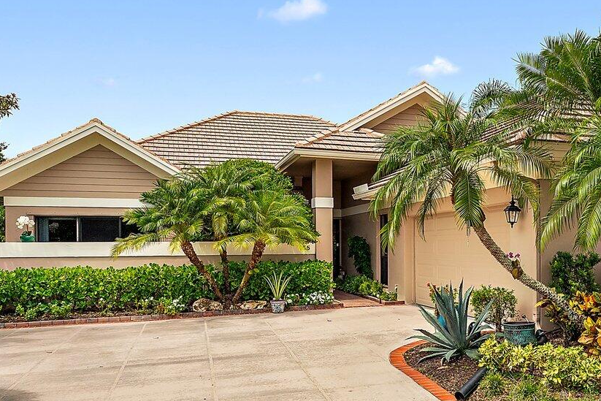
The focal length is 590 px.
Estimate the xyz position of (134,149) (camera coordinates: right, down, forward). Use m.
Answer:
(-4.35, -1.31, 17.81)

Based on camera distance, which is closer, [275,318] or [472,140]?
[472,140]

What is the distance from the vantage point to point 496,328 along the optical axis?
1056cm

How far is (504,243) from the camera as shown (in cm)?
1157

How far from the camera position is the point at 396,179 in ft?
31.4

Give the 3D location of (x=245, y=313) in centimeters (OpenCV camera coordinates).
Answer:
(-123, 298, 1549)

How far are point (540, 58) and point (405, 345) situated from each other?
5987mm

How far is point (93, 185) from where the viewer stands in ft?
58.9

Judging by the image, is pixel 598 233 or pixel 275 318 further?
pixel 275 318

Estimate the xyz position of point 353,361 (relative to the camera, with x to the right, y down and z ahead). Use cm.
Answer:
(93, 260, 928)

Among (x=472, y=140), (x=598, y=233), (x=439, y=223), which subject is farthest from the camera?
(x=439, y=223)

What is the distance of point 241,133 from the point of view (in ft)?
75.4

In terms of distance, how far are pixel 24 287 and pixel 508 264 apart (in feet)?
40.0

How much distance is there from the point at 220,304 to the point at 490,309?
854 cm

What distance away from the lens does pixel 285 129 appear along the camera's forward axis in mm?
23741

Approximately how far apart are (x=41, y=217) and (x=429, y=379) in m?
13.2

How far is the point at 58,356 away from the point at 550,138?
935cm

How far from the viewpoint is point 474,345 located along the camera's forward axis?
8732 millimetres

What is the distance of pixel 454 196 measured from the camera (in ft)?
29.4

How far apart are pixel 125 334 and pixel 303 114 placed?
14553 mm

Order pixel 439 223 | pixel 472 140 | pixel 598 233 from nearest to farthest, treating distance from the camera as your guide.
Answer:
pixel 598 233 → pixel 472 140 → pixel 439 223

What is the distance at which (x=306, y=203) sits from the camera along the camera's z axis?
17.0 metres
